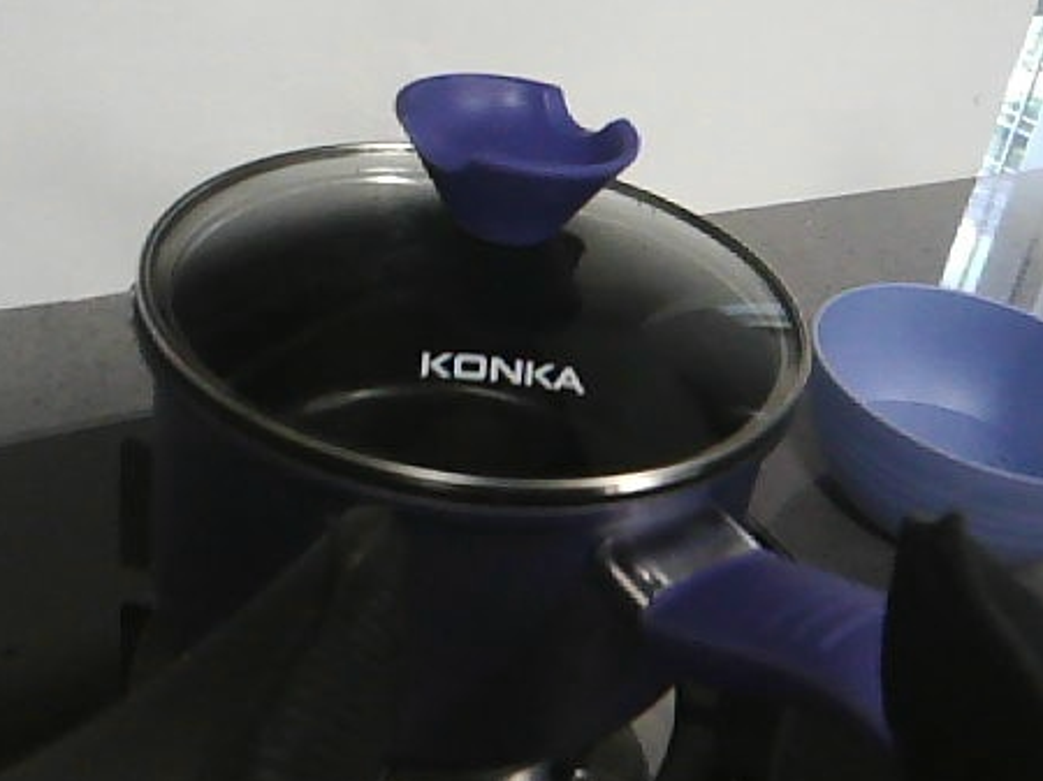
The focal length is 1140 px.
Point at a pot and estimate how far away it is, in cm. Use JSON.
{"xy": [559, 404], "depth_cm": 24.6}
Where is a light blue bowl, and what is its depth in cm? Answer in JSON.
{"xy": [958, 399], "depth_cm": 54.8}
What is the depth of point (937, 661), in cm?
9.8
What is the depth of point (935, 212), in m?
0.809
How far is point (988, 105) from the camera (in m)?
0.866
